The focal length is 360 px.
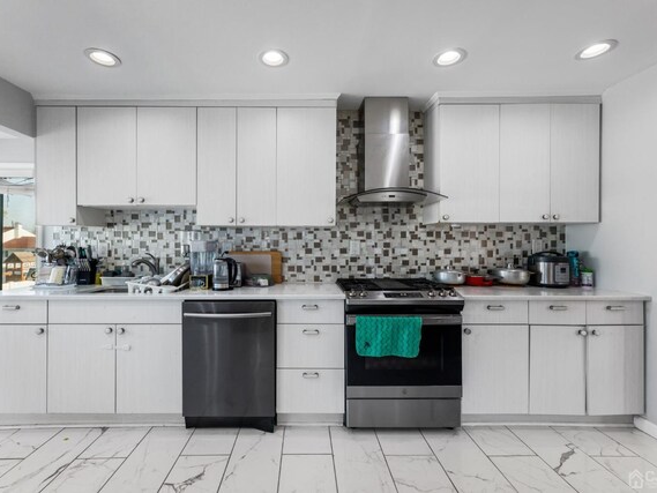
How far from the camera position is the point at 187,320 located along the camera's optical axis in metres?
2.31

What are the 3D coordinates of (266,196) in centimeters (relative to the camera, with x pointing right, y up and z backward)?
(-47, 37, -268)

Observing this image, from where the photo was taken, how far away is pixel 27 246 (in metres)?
3.29

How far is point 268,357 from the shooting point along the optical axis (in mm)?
2317

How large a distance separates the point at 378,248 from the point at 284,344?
3.79 feet

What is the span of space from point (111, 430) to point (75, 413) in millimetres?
271

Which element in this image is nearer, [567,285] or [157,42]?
[157,42]

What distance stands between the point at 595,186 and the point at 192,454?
328 cm

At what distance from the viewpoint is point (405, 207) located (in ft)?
10.0

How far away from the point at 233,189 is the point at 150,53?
3.20 feet

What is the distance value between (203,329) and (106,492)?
912 millimetres

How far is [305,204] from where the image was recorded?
2694 millimetres

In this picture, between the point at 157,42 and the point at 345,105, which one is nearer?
the point at 157,42

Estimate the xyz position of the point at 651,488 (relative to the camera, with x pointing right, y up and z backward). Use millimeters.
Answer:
(1610, -1208, -1804)

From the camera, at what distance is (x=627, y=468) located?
1970 millimetres

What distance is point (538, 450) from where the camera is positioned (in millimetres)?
2139

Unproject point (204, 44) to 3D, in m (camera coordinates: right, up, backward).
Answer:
(-0.69, 1.14, -2.01)

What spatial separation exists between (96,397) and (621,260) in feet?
12.1

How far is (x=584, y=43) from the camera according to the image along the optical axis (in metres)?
2.04

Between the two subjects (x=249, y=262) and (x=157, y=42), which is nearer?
(x=157, y=42)

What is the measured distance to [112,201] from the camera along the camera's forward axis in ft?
8.79
